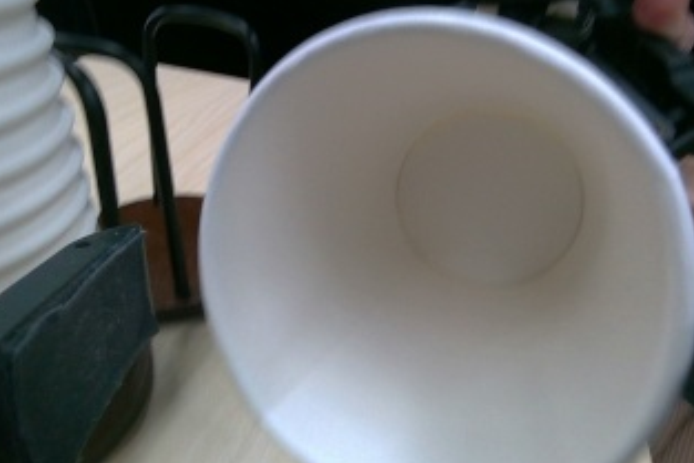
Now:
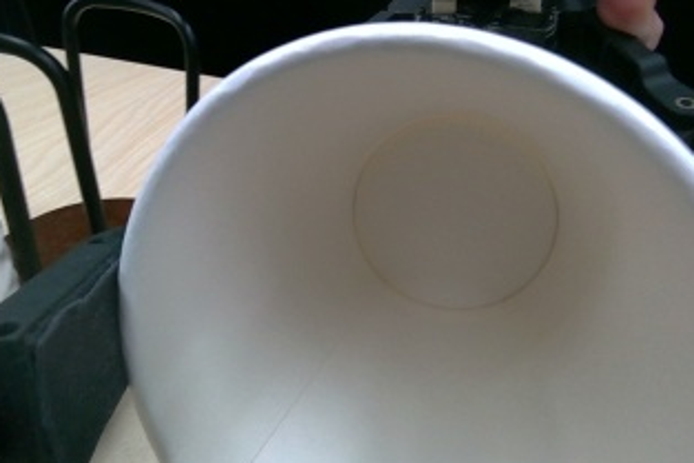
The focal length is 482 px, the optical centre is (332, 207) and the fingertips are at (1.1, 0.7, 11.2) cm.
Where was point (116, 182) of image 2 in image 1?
[185, 178]
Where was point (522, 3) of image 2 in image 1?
[559, 7]
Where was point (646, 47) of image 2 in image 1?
[679, 47]
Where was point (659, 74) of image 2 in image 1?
[686, 69]
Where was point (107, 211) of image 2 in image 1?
[179, 207]
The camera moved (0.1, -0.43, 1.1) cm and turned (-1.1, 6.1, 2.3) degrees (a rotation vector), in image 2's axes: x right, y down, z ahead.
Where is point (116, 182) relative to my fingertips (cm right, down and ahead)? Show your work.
Match in image 1: (185, 178)
Lens distortion: small
Without the rotation = (185, 178) rotated by (1.1, -6.1, -2.3) degrees = (125, 175)
Shift in x = 125 - 116 = 9 px, too small to triangulate
Estimated depth ≈ 32.6 cm
Right of the camera = (x - centre x) × depth / focal length = (116 - 332) × 32.6 / 482 = -14.6 cm
Down from the camera = (y - centre y) × depth / focal length = (182 - 207) × 32.6 / 482 = -1.7 cm
Offset = (right, down, depth) - fingertips = (-14.6, -1.7, 32.6) - (1.1, 0.7, 11.2) = (-15.7, -2.4, 21.4) cm
Between the fingers? no
